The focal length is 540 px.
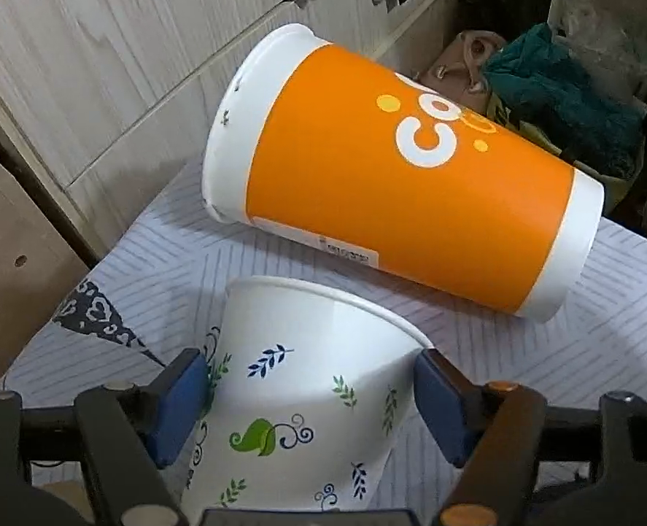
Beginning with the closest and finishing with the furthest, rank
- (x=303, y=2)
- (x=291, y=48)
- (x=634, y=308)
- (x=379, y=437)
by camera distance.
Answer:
1. (x=379, y=437)
2. (x=291, y=48)
3. (x=634, y=308)
4. (x=303, y=2)

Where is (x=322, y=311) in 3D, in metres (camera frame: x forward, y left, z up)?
(0.142, 0.000, -0.013)

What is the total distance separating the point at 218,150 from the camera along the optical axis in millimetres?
186

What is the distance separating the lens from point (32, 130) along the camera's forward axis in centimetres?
38.3

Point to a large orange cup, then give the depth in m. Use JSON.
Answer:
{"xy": [409, 179], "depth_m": 0.175}

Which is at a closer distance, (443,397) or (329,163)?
(443,397)

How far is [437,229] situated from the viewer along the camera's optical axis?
0.177 meters

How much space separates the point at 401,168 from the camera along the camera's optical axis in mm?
175

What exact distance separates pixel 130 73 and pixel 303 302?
1.246ft

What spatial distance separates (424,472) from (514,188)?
104 mm

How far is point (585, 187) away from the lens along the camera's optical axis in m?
0.173

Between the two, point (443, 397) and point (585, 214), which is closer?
point (443, 397)

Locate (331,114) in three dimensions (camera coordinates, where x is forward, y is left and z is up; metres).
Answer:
(0.179, -0.003, 0.050)

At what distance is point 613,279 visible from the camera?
0.706 feet

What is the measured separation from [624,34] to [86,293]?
3.005ft

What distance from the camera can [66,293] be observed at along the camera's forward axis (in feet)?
1.713

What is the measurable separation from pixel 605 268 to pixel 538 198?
0.077 m

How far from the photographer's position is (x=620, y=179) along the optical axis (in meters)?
0.759
